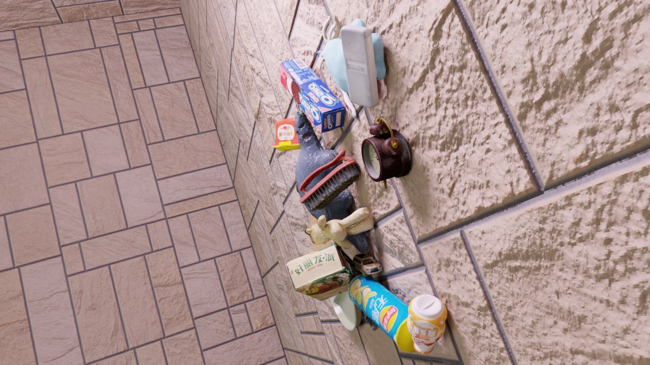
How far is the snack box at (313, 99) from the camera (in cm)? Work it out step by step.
Edges: (282, 61), (340, 127)
Real size across the line of sight ~ 19.1 cm
Apparent size = sqrt((340 - 282)**2 + (127 - 61)**2) = 88 px
Focal length ~ 470 px
Depth = focal length * real size / apparent size = 470 * 19.1 / 88 = 102.0 cm
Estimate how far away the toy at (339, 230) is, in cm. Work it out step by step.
Edges: (305, 232), (373, 219)
Real size across the line of sight ~ 14.6 cm
Apparent size = sqrt((373 - 305)**2 + (232 - 219)**2) = 69 px
Depth = focal length * real size / apparent size = 470 * 14.6 / 69 = 99.4 cm
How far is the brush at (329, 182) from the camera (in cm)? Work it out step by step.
Edges: (301, 203), (354, 159)
Real size across the line of sight ~ 14.6 cm
Apparent size = sqrt((354 - 301)**2 + (203 - 159)**2) = 69 px
Depth = focal length * real size / apparent size = 470 * 14.6 / 69 = 99.4 cm
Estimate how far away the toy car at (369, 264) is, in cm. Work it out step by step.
Edges: (355, 255), (377, 274)
Real size across the line of sight ~ 6.3 cm
Apparent size = sqrt((377 - 355)**2 + (274 - 255)**2) = 29 px
Depth = focal length * real size / apparent size = 470 * 6.3 / 29 = 102.1 cm
